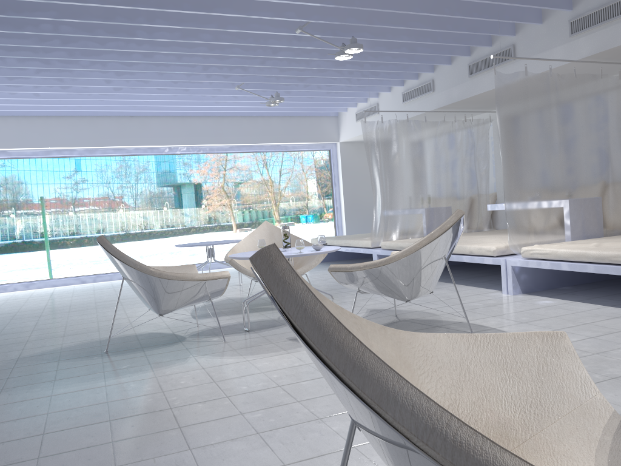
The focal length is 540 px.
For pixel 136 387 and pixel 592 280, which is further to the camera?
pixel 592 280

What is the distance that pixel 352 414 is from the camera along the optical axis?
0.74 meters

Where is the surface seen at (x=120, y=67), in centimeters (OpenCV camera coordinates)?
(-201, -175, 570)

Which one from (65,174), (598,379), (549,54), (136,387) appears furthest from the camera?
(65,174)

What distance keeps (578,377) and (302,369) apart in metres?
1.72

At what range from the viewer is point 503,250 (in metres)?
4.62

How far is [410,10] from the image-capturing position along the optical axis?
462 cm

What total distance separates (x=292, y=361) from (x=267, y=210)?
7.97 m

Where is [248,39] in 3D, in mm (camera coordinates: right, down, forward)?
(-595, -1848, 5146)

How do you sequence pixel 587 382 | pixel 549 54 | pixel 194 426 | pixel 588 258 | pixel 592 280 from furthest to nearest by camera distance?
pixel 549 54
pixel 592 280
pixel 588 258
pixel 194 426
pixel 587 382

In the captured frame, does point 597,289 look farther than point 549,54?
No

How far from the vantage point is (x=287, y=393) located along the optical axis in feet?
7.94

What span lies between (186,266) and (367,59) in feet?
10.9

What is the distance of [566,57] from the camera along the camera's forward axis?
4.97m

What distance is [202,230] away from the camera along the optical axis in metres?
10.3

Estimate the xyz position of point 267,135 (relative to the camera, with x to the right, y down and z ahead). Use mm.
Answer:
(-719, -1615, 8921)

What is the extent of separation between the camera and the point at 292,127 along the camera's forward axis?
29.8 ft

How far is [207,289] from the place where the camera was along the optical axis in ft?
11.3

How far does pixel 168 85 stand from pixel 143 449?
214 inches

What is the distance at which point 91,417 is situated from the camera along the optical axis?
2.30 m

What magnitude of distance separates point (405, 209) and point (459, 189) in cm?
89

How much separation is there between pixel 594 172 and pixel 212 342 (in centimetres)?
371

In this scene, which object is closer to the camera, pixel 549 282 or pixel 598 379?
pixel 598 379
